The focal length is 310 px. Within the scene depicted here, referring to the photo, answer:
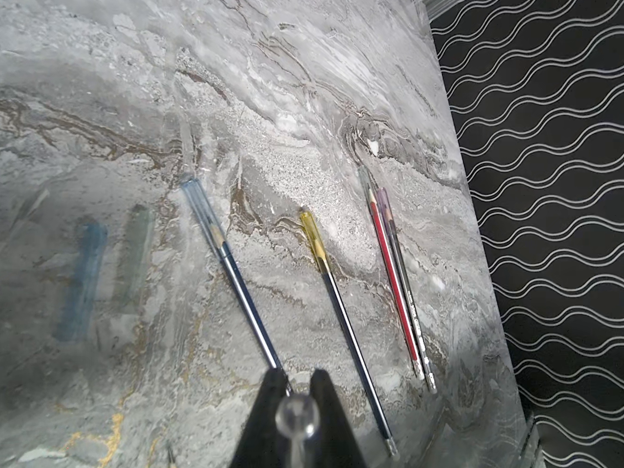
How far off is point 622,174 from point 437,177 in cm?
25.7

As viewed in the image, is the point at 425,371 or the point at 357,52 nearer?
the point at 425,371

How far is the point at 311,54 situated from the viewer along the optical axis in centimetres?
29.0

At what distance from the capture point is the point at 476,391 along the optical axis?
0.41 m

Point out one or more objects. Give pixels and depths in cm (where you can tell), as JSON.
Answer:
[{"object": "capped pencils", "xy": [242, 296], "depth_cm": 18.6}, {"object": "clear cover", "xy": [296, 417]}]

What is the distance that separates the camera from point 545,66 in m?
0.51

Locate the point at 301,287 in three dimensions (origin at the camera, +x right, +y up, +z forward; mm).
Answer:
(-8, -35, 230)

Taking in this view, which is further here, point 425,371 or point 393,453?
point 425,371

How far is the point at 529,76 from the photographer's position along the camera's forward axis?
52.5 centimetres

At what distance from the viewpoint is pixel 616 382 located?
47.2 centimetres

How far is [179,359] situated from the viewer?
0.527 ft

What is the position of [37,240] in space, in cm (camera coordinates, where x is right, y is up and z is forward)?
(-11.5, -0.2, 12.7)

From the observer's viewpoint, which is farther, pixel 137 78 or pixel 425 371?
pixel 425 371

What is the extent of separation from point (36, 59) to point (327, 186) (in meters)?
0.20

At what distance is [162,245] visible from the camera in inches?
6.43

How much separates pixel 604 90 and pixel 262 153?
54.0 centimetres

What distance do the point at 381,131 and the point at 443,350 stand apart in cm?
24.2

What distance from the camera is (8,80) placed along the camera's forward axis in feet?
0.42
